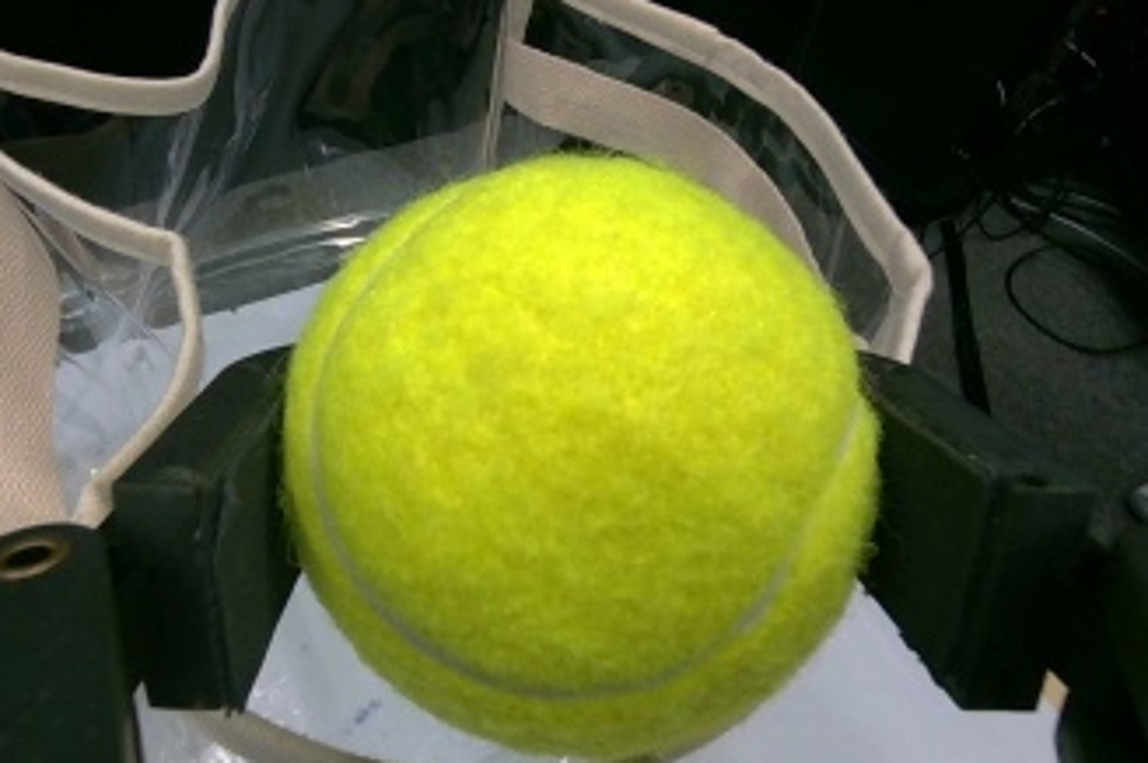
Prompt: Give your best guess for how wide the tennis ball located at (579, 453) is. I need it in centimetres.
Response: about 6.2 centimetres

